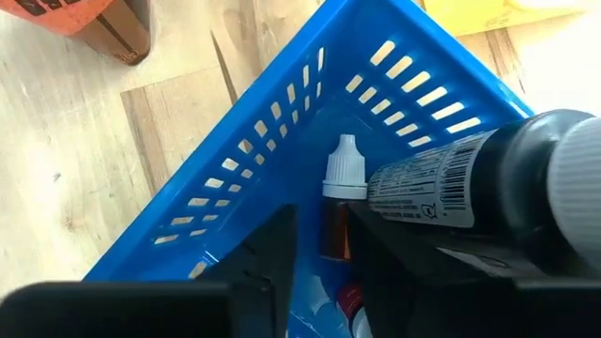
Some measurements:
Suppose the camera were aimed squarely at the dark bottle seen at <470, 189>. Which way, left or right, should it pan to center the white-capped dropper bottle seen at <340, 192>?
Answer: Left
Taking error as where the robot ended minus where it should be, in image x increasing rightward: if it should be at the white-capped dropper bottle seen at <340, 192> but ended at the dark bottle seen at <470, 189>, is the error negative or positive?
Answer: Positive
